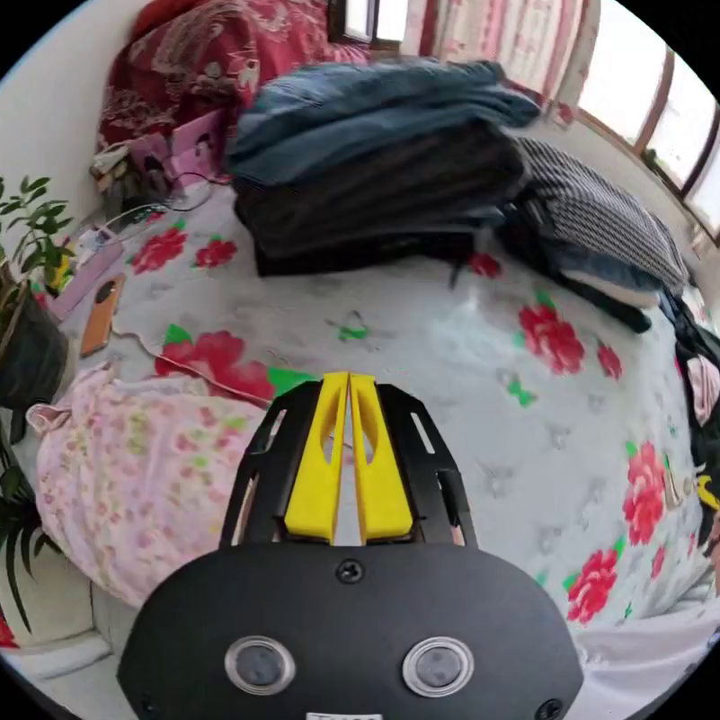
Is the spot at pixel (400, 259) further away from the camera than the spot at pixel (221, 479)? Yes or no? Yes.
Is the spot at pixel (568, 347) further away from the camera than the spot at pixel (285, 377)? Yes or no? Yes.
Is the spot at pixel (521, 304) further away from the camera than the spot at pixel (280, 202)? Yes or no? Yes.
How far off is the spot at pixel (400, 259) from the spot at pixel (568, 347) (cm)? 35.9 centimeters or so.
